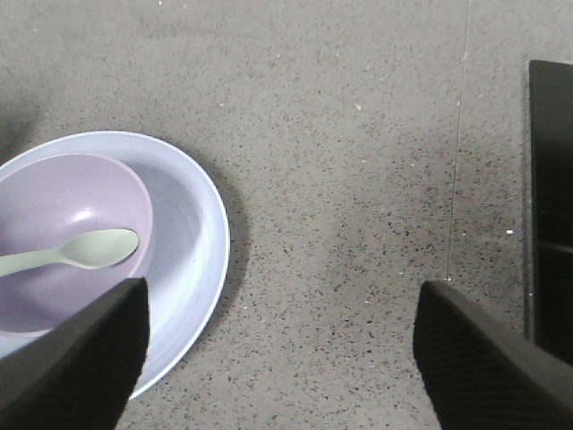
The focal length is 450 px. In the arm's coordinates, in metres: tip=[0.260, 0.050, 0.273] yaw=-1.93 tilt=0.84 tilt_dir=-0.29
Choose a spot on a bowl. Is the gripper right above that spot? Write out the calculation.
Bowl: pixel (58, 197)
Going straight down, the gripper lands at: (301, 377)
Error right in the image: about -0.186 m
Error up in the image: about 0.128 m
Image right, in the arm's axes = (cos(yaw), sin(yaw)) = (cos(-1.93), sin(-1.93)) = (-0.352, -0.936)
Image up, in the arm's axes = (-sin(yaw), cos(yaw)) = (0.936, -0.352)
Move = error right * image right + error up * image up = -0.186 * (-0.352, -0.936) + 0.128 * (0.936, -0.352) = (0.185, 0.129) m
Goal = tip + move = (0.260, 0.050) + (0.185, 0.129) = (0.445, 0.179) m
Distance to move = sqrt(0.185^2 + 0.129^2) = 0.226 m
Lined up (within 0.02 m)? 0.226 >= 0.02, so no
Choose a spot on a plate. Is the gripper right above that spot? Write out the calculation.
Plate: pixel (188, 269)
Going straight down, the gripper lands at: (301, 377)
Error right in the image: about -0.083 m
Error up in the image: about 0.074 m
Image right, in the arm's axes = (cos(yaw), sin(yaw)) = (cos(-1.93), sin(-1.93)) = (-0.352, -0.936)
Image up, in the arm's axes = (-sin(yaw), cos(yaw)) = (0.936, -0.352)
Move = error right * image right + error up * image up = -0.083 * (-0.352, -0.936) + 0.074 * (0.936, -0.352) = (0.098, 0.052) m
Goal = tip + move = (0.260, 0.050) + (0.098, 0.052) = (0.358, 0.102) m
Distance to move = sqrt(0.098^2 + 0.052^2) = 0.111 m
Lined up (within 0.02 m)? 0.111 >= 0.02, so no
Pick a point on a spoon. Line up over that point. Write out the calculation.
Spoon: pixel (98, 248)
Going straight down, the gripper lands at: (301, 377)
Error right in the image: about -0.147 m
Error up in the image: about 0.087 m
Image right, in the arm's axes = (cos(yaw), sin(yaw)) = (cos(-1.93), sin(-1.93)) = (-0.352, -0.936)
Image up, in the arm's axes = (-sin(yaw), cos(yaw)) = (0.936, -0.352)
Move = error right * image right + error up * image up = -0.147 * (-0.352, -0.936) + 0.087 * (0.936, -0.352) = (0.133, 0.107) m
Goal = tip + move = (0.260, 0.050) + (0.133, 0.107) = (0.393, 0.157) m
Distance to move = sqrt(0.133^2 + 0.107^2) = 0.171 m
Already lined up (within 0.02 m)? 0.171 >= 0.02, so no
